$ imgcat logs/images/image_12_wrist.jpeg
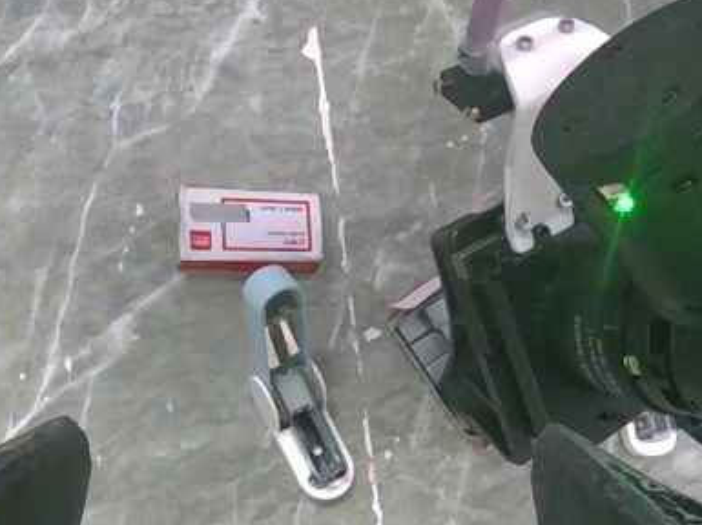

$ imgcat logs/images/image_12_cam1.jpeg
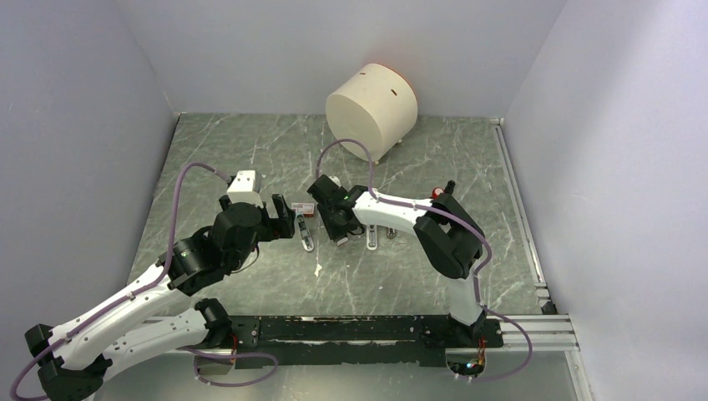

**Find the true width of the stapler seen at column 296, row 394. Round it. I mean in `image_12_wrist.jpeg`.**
3 cm.

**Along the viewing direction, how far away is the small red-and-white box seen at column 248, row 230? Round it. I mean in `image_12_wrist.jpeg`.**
38 cm.

